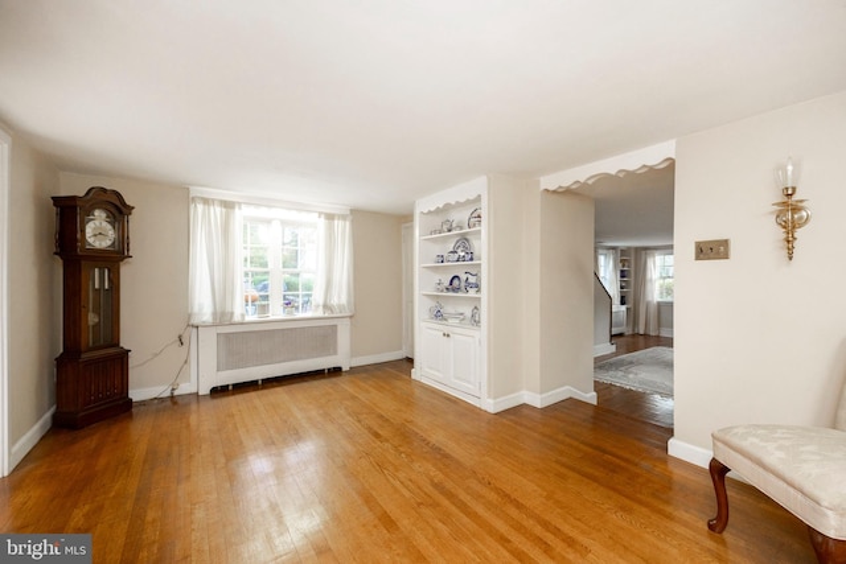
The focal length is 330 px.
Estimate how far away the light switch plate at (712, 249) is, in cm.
230.1
